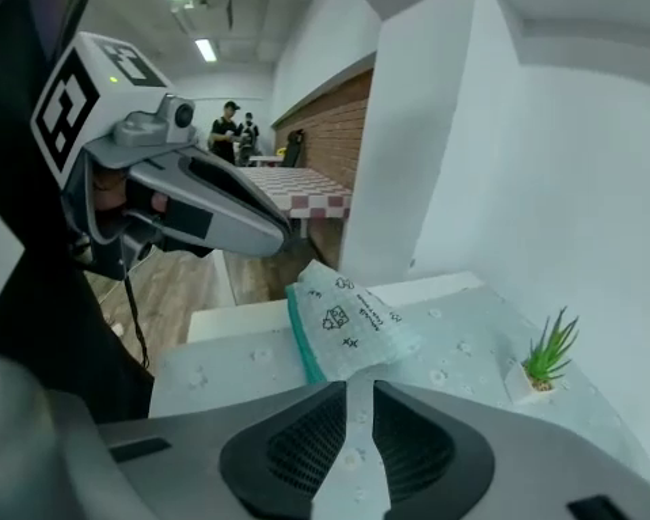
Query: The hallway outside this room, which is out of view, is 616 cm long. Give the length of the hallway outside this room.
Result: The hallway outside this room is 616 cm long.
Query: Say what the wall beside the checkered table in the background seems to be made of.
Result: Brown brick
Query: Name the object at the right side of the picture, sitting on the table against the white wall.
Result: A small potted green plant
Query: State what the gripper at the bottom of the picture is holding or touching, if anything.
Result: The gripper is not holding anything; its jaws are open and empty.
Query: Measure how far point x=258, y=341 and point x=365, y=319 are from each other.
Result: 14.0 centimetres
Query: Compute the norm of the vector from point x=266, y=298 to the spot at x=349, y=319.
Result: 133.9 centimetres
